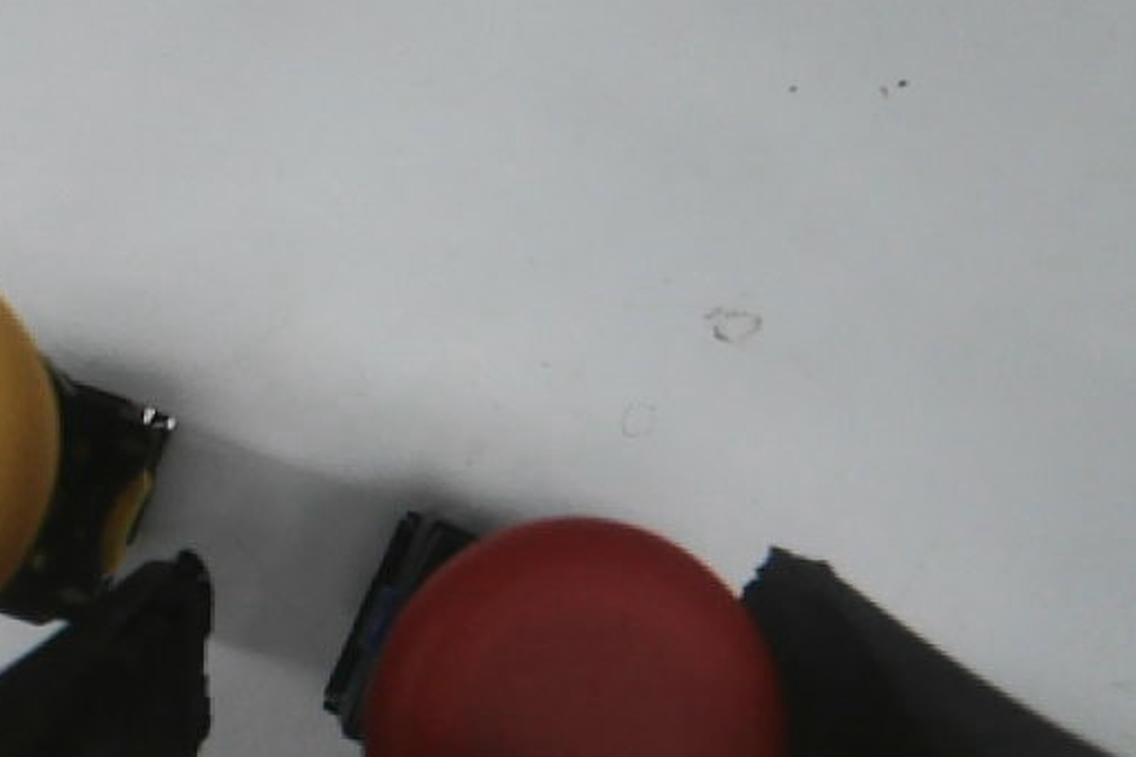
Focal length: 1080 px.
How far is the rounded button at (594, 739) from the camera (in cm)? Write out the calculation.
Physical size: about 3.8 cm
Opposite edges: (366, 739), (782, 739)
Size in the image = 782 - 366 = 416 px
Depth = focal length * physical size / size in the image = 1080 * 3.8 / 416 = 9.9 cm
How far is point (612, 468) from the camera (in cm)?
17.7
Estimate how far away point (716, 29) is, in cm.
19.1
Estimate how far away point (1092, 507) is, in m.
0.189
